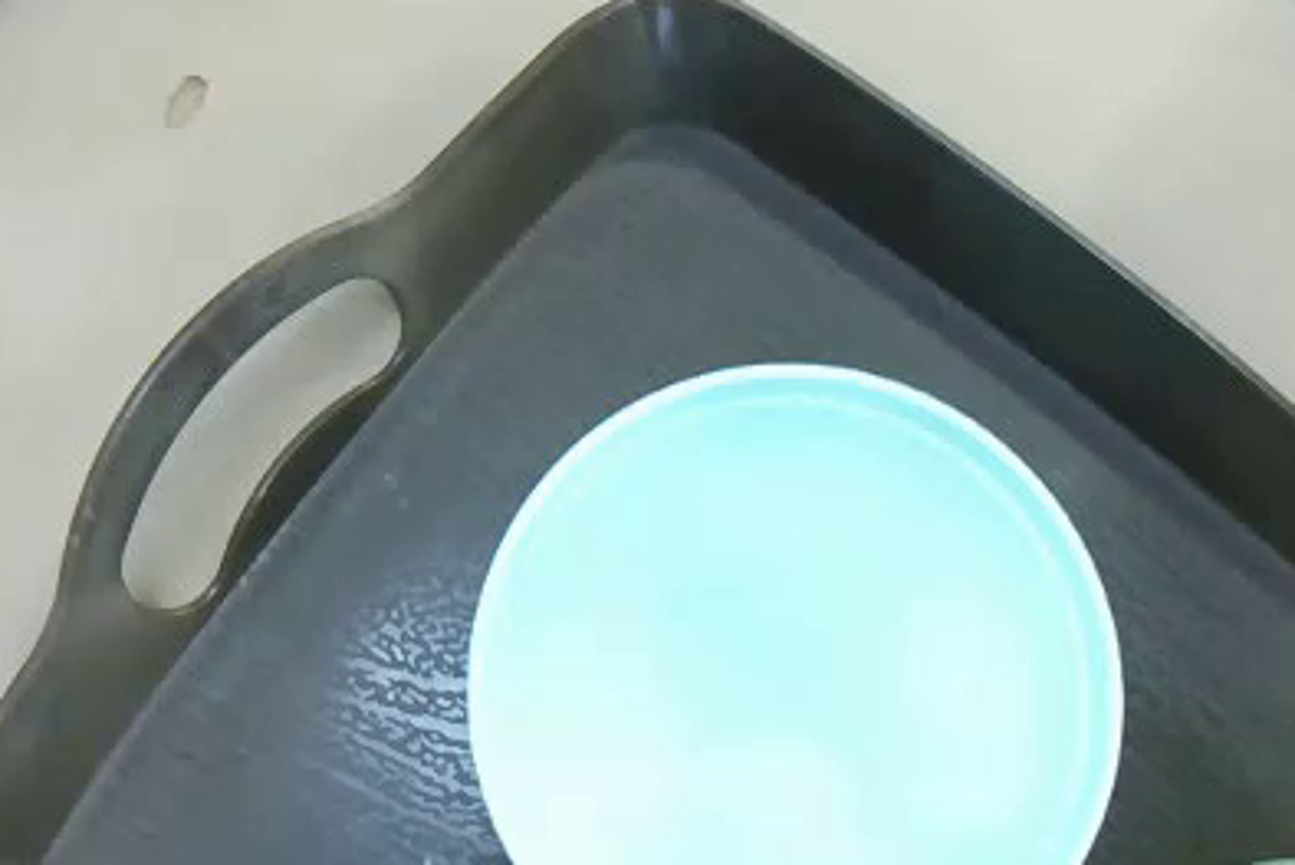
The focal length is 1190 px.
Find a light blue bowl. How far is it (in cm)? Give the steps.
Location: (800, 698)
Opposite edges: (471, 697), (1119, 697)
Size in pixels = 1119 − 471 = 648 px
Real size ≈ 11.0 cm
Distance from the camera = focal length × real size ÷ size in pixels = 1190 × 11.0 ÷ 648 = 20.2 cm
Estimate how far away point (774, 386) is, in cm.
20.2
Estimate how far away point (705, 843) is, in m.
0.192
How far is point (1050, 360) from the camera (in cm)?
27.2
